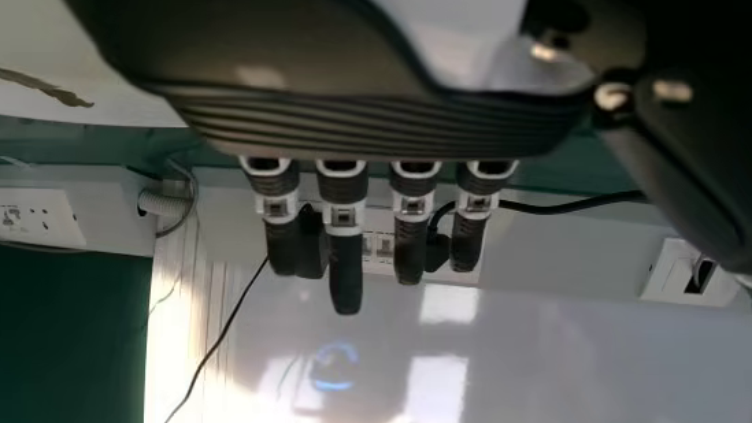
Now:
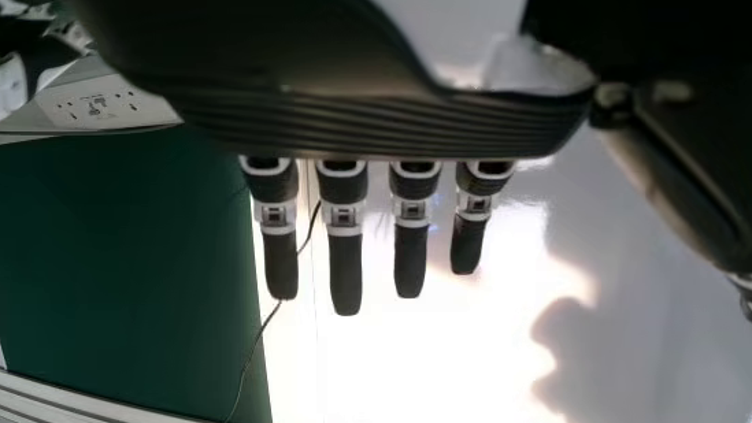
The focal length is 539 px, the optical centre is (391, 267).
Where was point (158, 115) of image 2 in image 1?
[68, 238]
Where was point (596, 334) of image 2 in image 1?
out of view
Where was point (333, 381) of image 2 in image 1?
out of view
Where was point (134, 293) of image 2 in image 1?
[21, 415]
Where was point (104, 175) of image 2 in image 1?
[9, 287]
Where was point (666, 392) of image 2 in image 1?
out of view
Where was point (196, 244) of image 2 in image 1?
[88, 376]
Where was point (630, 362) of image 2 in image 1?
out of view
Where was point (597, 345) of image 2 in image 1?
out of view
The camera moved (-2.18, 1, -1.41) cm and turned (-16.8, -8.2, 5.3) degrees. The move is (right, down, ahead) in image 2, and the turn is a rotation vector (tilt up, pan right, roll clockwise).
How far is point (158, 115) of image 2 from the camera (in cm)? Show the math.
Same point in image 1: (68, 238)
Lens distortion: too large to triangulate
Depth by eye ≈ 53.1 cm
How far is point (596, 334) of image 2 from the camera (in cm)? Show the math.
Same point in image 1: out of view, so can't triangulate
Depth by eye ≈ 51.4 cm
